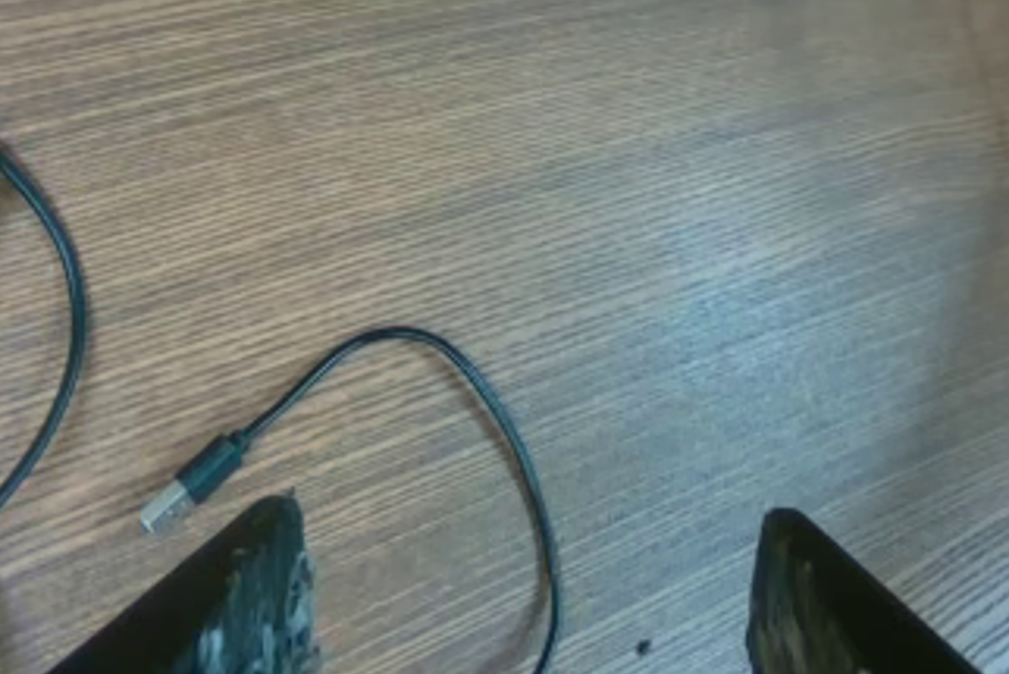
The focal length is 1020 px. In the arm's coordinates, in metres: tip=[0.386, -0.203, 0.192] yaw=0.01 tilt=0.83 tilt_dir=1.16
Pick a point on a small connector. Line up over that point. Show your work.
Small connector: at (217, 459)
Spot straight below the gripper: (226, 510)
Error right in the picture ≈ -0.005 m
Error up in the picture ≈ 0.013 m
Picture right, in the arm's axes = (cos(yaw), sin(yaw)) = (cos(0.01), sin(0.01)) = (1.000, 0.010)
Picture up, in the arm's axes = (-sin(yaw), cos(yaw)) = (-0.010, 1.000)
Move = error right × picture right + error up × picture up = -0.005 × (1.000, 0.010) + 0.013 × (-0.010, 1.000) = (-0.005, 0.013) m
New position = tip + move = (0.386, -0.203) + (-0.005, 0.013) = (0.381, -0.190) m
Length of the move = √((-0.005)² + 0.013²) = 0.014 m
Lined up already (within 0.02 m)? 0.014 < 0.02, so yes
